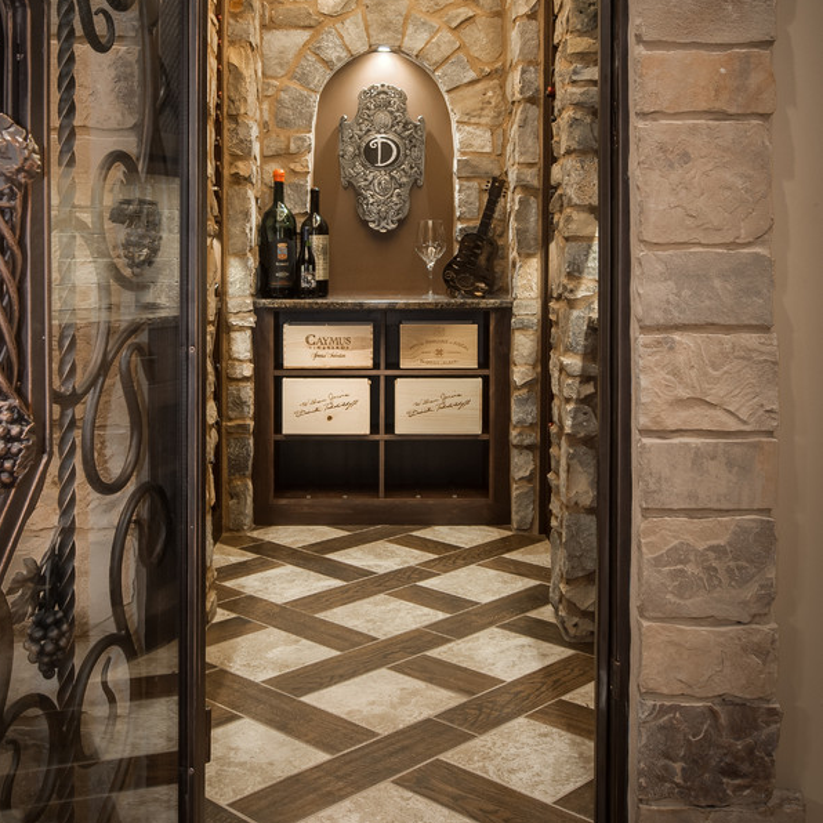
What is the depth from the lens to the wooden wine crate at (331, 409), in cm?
441.8
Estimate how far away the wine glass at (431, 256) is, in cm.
466.0
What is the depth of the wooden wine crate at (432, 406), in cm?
441.8
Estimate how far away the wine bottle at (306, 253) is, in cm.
461.7
